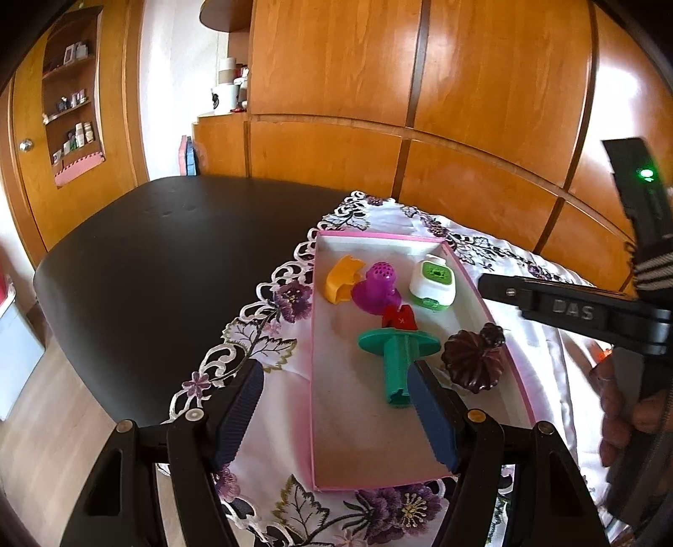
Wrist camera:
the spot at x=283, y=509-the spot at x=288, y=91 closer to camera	the spot at x=283, y=509
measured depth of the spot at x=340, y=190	55 cm
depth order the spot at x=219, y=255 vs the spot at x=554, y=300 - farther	the spot at x=219, y=255
